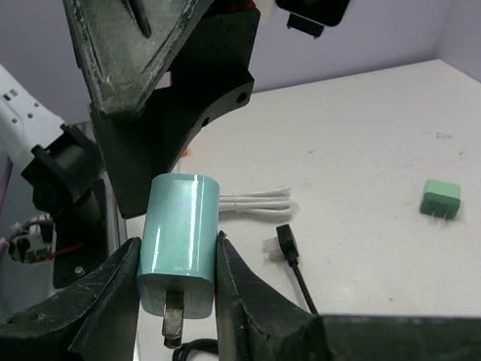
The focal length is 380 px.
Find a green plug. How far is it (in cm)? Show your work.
Position in the image: (442, 195)
Edges: (438, 217), (445, 181)
Span in pixels = √((445 - 438)² + (217 - 181)²) = 37 px
Real span ≈ 4.9 cm
Depth = focal length × real span / span in pixels = 380 × 4.9 / 37 = 50.3 cm
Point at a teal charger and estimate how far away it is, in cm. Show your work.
Position in the image: (178, 252)
Edges: (142, 244), (215, 248)
Span in pixels = √((215 - 142)² + (248 - 244)²) = 73 px
Real span ≈ 2.5 cm
Depth = focal length × real span / span in pixels = 380 × 2.5 / 73 = 13.0 cm
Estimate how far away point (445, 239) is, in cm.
46.8
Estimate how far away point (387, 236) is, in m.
0.481
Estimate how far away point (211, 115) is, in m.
0.221
